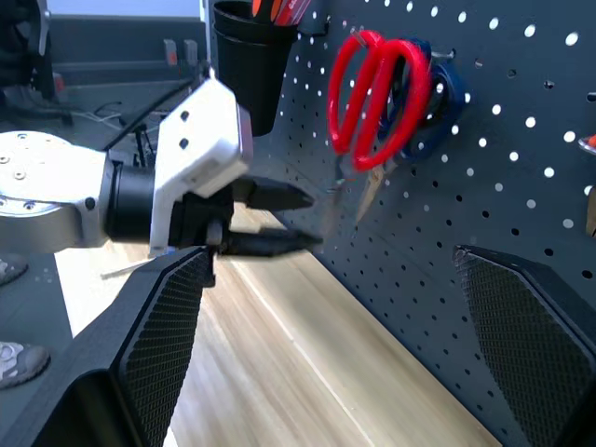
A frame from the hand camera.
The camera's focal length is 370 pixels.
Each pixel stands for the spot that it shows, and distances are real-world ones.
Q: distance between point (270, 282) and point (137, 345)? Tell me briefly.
~388 mm
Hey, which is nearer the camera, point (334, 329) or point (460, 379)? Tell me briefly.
Looks like point (460, 379).
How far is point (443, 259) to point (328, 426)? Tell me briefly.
The distance is about 174 mm.
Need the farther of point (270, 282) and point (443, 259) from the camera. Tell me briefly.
It would be point (270, 282).
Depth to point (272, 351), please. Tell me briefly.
About 371 mm.
